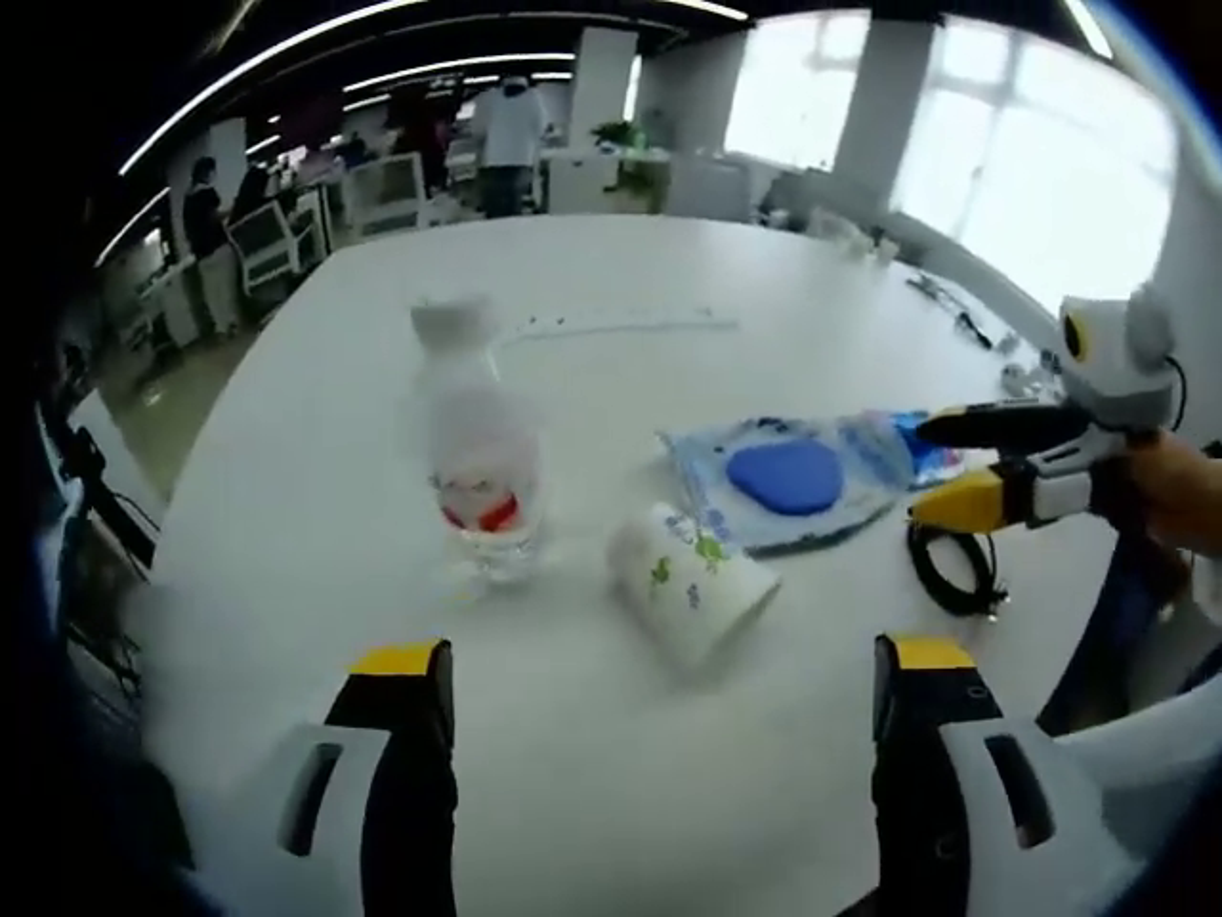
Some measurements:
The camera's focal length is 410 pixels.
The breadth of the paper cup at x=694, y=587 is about 2.3 inches.
